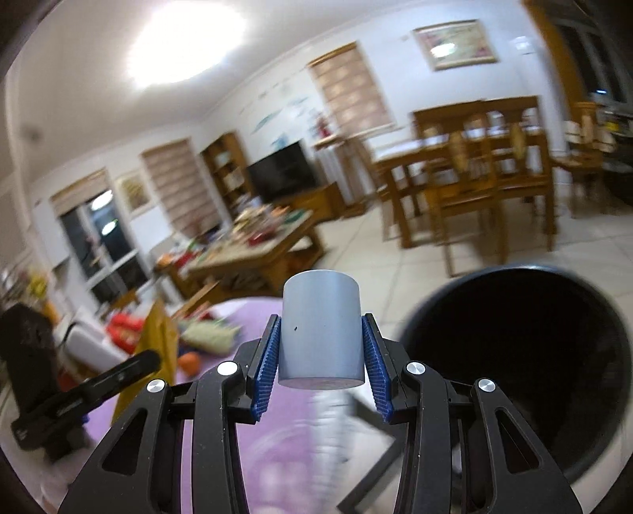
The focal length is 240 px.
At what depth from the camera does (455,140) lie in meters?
1.035

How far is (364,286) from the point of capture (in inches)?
66.79

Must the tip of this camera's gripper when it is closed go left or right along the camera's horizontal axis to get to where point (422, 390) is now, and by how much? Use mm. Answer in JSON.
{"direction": "right", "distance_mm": 32}

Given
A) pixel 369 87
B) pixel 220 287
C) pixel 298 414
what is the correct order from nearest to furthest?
pixel 298 414 < pixel 220 287 < pixel 369 87

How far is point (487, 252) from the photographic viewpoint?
1.427 m

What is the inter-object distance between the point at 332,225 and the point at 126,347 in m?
2.767

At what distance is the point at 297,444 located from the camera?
177 mm

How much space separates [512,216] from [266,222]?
7.435 feet

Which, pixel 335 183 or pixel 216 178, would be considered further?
pixel 216 178

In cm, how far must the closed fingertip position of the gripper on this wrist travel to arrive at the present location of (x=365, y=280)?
167.4

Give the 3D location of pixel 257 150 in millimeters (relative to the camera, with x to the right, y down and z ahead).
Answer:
(-1044, -2011, 3870)

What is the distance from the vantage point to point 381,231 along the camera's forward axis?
7.983 ft

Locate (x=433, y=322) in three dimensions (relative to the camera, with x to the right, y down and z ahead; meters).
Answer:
(0.144, 0.070, 0.274)

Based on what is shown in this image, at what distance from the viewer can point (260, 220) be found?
234.7 cm

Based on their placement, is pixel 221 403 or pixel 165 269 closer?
pixel 221 403

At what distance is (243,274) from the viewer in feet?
7.933

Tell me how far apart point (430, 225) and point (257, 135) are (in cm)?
322.4

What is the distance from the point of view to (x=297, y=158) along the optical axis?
3.281 meters

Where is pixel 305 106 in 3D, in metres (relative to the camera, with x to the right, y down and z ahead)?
(-0.180, -2.401, 3.147)

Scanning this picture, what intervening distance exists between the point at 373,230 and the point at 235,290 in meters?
1.554

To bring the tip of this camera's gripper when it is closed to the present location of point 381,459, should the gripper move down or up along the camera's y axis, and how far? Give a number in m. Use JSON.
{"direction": "down", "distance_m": 0.118}

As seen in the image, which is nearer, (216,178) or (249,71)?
(249,71)

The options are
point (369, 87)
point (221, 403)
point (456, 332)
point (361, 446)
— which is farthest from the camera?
point (369, 87)

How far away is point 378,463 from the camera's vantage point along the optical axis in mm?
142

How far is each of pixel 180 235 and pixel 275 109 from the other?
2.529 meters

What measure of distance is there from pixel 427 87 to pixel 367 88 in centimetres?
82.6

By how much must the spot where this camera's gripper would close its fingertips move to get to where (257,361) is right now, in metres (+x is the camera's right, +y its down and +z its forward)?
(-0.025, 0.003, -0.038)
